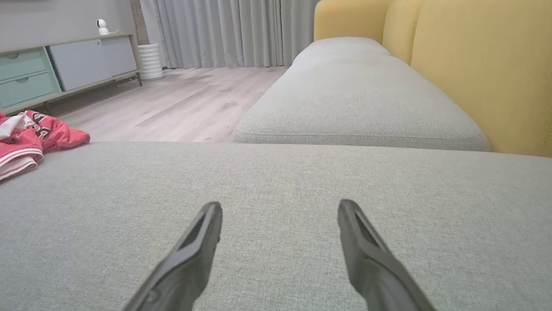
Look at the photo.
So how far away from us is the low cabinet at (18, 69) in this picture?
Roughly 1.873 metres.
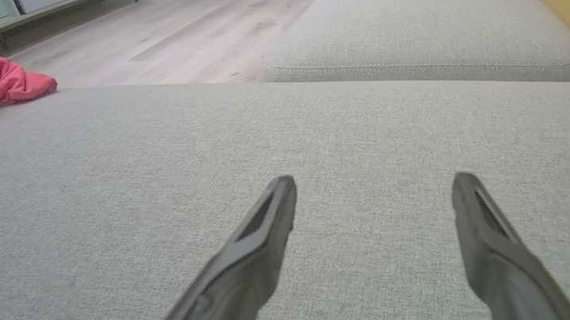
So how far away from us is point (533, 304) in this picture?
Roughly 0.061 metres.
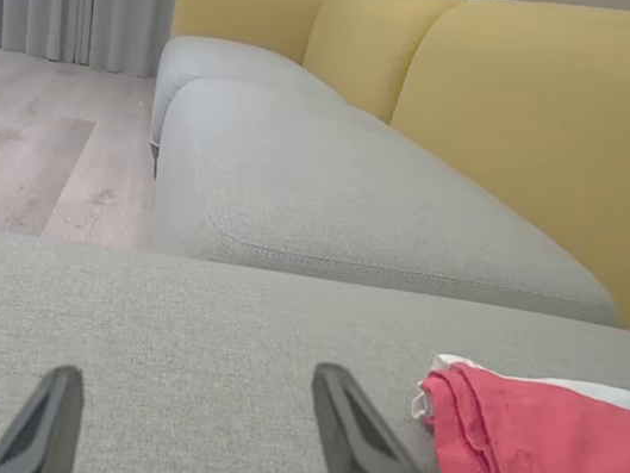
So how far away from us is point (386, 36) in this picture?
Roughly 1.947 metres.
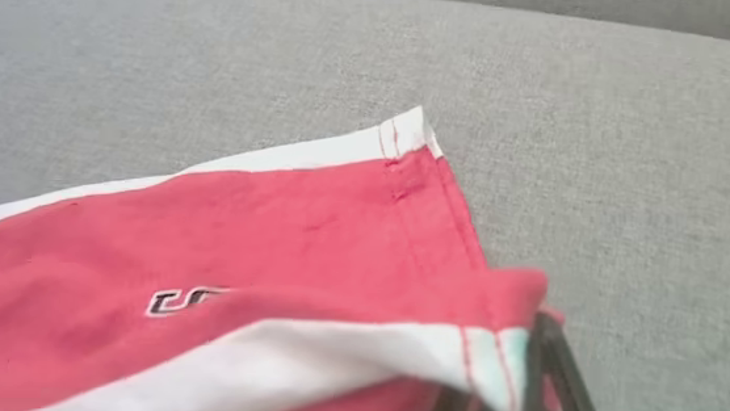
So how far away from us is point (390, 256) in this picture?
Roughly 0.222 metres.
